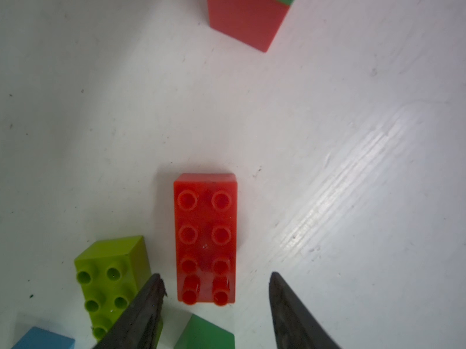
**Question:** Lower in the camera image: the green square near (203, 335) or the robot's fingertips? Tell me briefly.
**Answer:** In the camera image, the green square near (203, 335) appears lower than the robot's fingertips.

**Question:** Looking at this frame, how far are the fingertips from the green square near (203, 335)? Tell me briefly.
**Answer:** The green square near (203, 335) sits 5.3 centimetres from the gripper's fingertips.

